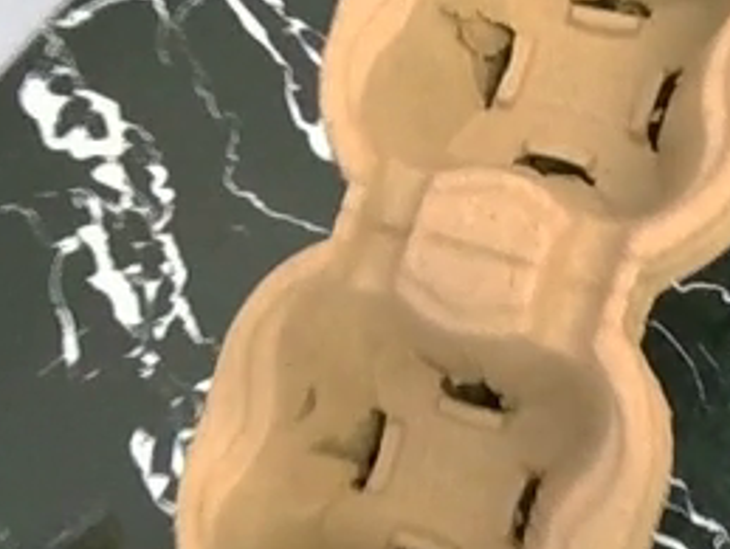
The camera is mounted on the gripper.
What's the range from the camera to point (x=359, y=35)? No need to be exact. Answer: 27 centimetres
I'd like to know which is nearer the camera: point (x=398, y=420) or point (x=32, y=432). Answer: point (x=398, y=420)
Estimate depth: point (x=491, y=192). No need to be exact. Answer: 25 centimetres
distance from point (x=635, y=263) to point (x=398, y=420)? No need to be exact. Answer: 8 centimetres
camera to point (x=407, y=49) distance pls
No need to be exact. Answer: 27 centimetres
